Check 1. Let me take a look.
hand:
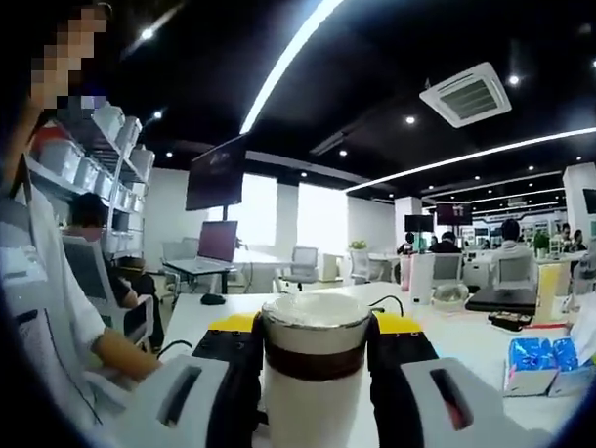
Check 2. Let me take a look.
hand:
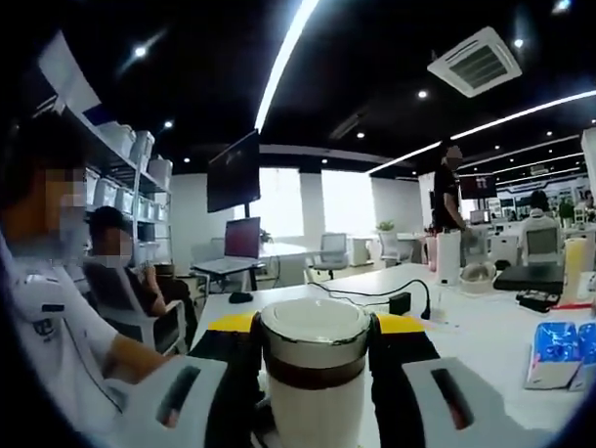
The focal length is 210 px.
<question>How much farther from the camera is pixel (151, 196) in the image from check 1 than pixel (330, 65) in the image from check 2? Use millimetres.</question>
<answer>1831 mm</answer>
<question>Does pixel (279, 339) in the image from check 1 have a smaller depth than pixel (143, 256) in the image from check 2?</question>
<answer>yep</answer>
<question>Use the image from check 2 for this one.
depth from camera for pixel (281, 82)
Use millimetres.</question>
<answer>2343 mm</answer>
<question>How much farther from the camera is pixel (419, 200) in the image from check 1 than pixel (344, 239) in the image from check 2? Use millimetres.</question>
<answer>2035 mm</answer>
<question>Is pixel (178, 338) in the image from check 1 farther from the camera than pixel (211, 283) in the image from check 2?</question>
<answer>nope</answer>
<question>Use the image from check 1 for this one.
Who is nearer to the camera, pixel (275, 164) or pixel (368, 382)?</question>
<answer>pixel (368, 382)</answer>
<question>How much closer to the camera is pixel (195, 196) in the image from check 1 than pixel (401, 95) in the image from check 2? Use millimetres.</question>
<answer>1231 mm</answer>
